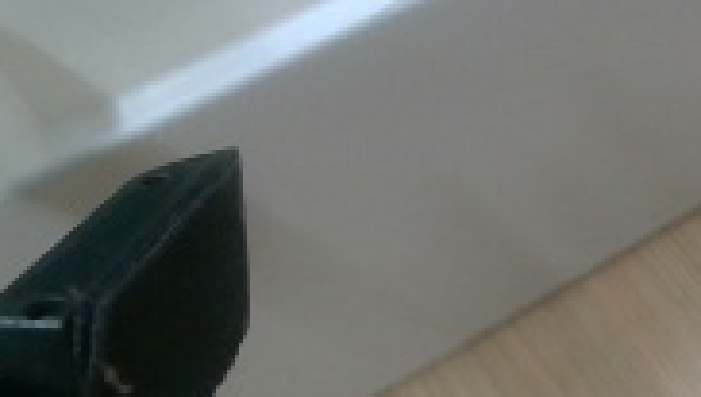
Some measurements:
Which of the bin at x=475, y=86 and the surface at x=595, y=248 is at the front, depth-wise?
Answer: bin at x=475, y=86
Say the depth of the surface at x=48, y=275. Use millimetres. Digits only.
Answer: 74
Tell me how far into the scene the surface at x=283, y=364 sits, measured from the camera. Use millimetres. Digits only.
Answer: 250
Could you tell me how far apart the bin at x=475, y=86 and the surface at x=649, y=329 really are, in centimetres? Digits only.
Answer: 11.6
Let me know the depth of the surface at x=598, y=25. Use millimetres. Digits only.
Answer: 207
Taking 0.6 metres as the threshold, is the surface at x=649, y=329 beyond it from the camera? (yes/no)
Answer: no
